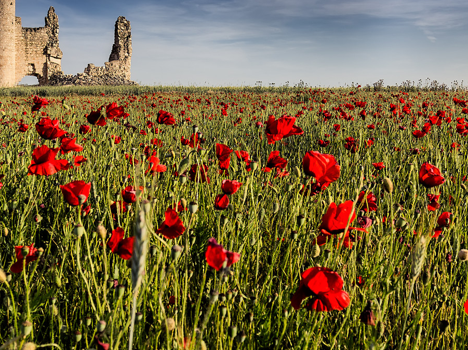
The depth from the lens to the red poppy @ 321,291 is 68.8 centimetres.
